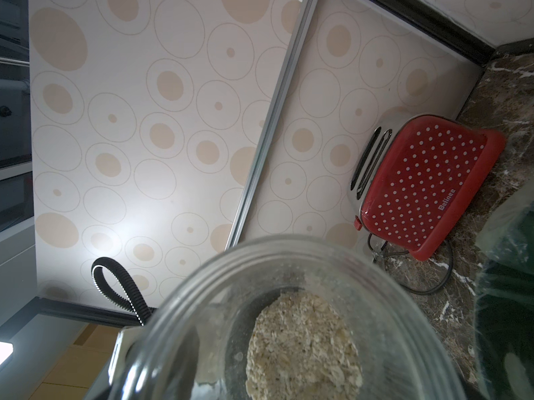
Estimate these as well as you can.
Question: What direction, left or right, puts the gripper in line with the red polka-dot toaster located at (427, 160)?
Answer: right

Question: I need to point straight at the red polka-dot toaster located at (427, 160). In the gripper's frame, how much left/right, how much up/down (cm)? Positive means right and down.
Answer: 25, 4

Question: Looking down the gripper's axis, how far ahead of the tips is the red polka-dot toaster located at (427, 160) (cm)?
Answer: 34

